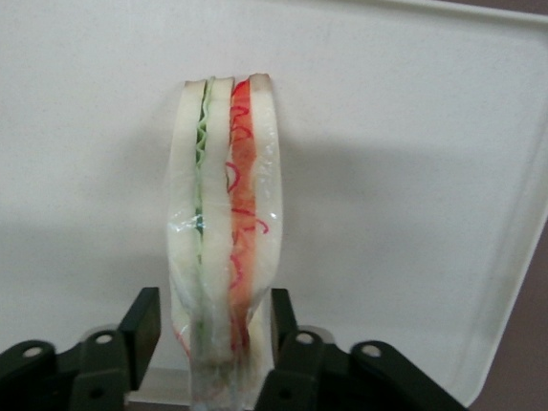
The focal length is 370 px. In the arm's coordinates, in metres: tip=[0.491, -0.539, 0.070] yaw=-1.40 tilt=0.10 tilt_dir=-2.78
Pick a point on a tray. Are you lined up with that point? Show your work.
Tray: at (413, 96)
Where the gripper would land: (217, 305)
Offset right in the picture ~ 0.109 m
Offset up in the picture ~ 0.088 m
Picture right, in the arm's axes = (cos(yaw), sin(yaw)) = (cos(-1.40), sin(-1.40)) = (0.170, -0.985)
Picture up, in the arm's axes = (-sin(yaw), cos(yaw)) = (0.985, 0.170)
Move = offset right * picture right + offset up * picture up = 0.109 * (0.170, -0.985) + 0.088 * (0.985, 0.170) = (0.105, -0.092) m
Target = tip + move = (0.491, -0.539) + (0.105, -0.092) = (0.596, -0.631) m
Distance to move = sqrt(0.105**2 + (-0.092)**2) = 0.140 m
Lined up (within 0.02 m)? 0.140 >= 0.02, so no
